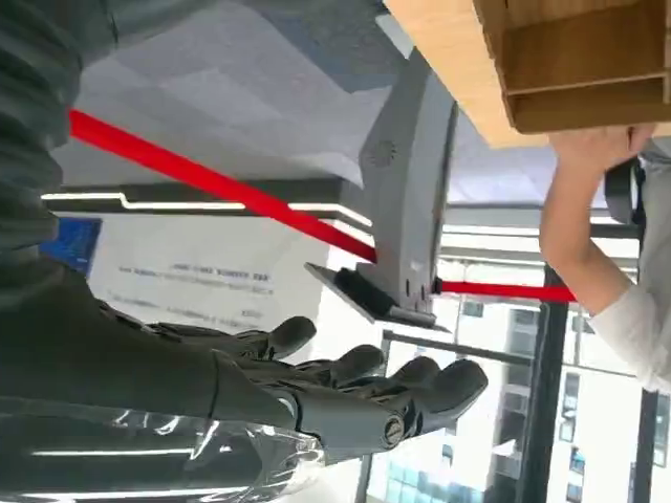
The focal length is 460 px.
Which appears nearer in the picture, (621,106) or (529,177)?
(621,106)

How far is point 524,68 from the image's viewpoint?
305 millimetres

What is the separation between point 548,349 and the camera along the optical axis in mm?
3081

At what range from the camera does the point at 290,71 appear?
212.0cm

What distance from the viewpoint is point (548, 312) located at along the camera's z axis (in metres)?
3.14

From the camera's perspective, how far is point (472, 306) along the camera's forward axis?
150.93 inches

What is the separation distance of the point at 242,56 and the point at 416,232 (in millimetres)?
1242

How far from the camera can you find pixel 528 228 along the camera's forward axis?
3286 millimetres

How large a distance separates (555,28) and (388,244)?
3.491ft

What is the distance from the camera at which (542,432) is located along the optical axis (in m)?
2.96

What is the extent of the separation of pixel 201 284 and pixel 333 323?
1.32 metres

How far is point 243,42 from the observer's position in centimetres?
195.7

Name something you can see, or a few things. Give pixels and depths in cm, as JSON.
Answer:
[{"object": "tray", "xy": [589, 73], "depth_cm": 27.7}]

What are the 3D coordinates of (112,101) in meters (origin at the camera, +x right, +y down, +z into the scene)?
(-1.363, -0.924, 2.864)

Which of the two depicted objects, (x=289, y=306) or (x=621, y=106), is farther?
(x=289, y=306)

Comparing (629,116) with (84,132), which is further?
(84,132)

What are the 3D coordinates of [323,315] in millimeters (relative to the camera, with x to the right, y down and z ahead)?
(-88, 500, 3530)

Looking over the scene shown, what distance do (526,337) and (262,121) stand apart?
257.3 centimetres
